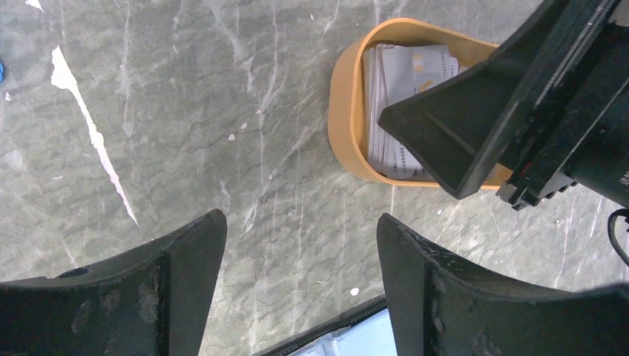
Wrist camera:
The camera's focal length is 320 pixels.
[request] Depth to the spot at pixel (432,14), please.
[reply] It's about 25.1 centimeters away.
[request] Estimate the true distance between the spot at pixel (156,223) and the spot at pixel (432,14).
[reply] I get 25.2 centimeters.
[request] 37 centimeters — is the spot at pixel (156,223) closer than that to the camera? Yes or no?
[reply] Yes
